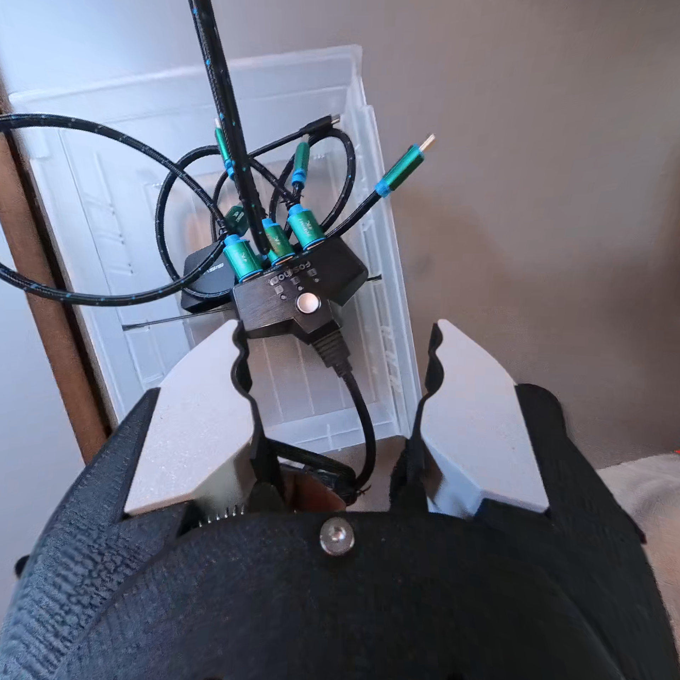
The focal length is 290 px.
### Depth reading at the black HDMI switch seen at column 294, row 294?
~19.8 cm

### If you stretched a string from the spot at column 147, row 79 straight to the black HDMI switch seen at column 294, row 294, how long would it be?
~16.1 cm

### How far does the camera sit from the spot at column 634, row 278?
~32.8 cm

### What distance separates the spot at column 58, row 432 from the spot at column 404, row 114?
~44.6 cm

